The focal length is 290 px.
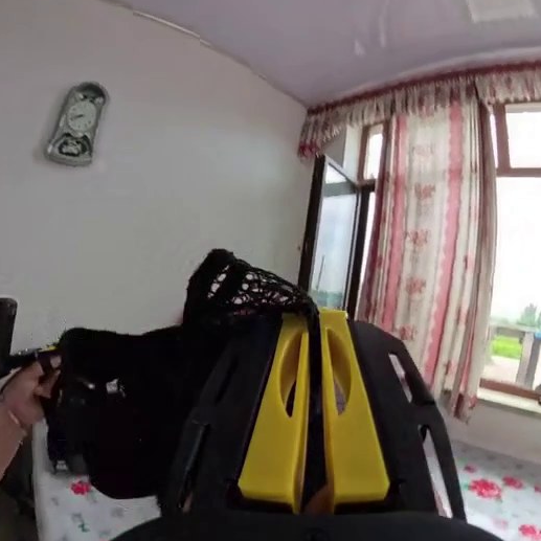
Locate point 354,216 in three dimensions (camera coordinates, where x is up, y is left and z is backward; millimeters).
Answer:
(544, -804, -2761)

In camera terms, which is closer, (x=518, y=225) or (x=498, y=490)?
(x=498, y=490)

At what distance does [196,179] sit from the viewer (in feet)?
7.08

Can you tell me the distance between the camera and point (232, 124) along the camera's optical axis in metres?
2.34

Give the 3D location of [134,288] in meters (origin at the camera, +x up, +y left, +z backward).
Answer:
(-0.099, 0.927, -1.881)

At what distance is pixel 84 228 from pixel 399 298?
7.330 feet

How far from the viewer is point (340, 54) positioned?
2105 millimetres

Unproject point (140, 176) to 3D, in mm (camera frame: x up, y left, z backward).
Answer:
(660, 891, -1883)

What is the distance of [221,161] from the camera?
2287 millimetres

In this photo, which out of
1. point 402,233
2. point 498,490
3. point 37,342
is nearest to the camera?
point 498,490

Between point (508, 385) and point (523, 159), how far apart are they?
173.9cm

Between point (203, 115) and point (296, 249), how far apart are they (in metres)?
1.46

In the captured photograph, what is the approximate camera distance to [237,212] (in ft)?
7.89

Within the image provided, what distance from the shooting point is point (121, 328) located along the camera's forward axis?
5.860 feet

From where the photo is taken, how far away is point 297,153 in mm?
2840

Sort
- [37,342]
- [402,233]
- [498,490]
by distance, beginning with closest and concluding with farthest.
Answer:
[498,490]
[37,342]
[402,233]

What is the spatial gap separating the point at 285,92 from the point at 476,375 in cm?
301.4

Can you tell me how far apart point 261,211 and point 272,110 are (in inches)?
40.17

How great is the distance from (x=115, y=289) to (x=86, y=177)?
750mm

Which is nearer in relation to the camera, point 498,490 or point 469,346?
point 498,490

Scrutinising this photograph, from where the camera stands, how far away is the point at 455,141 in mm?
1889

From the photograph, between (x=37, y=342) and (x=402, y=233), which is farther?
(x=402, y=233)

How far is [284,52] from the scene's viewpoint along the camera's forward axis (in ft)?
7.16
